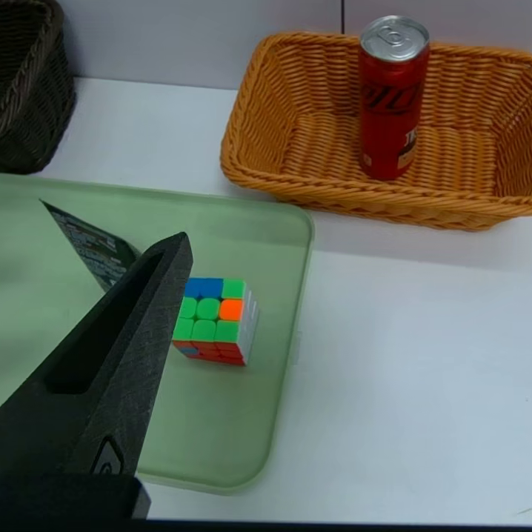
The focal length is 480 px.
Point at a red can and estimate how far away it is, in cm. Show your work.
Pixel: (393, 99)
Endpoints: (361, 98), (421, 98)
Size in pixels = 421 − 361 = 60 px
Actual size ≈ 5.2 cm
Depth = focal length × actual size ÷ size in pixels = 480 × 5.2 ÷ 60 = 41.6 cm
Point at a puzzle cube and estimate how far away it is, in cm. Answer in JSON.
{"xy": [214, 321], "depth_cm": 38.1}
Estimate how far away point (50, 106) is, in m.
0.517
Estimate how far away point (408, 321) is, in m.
0.440
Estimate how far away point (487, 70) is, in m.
0.486
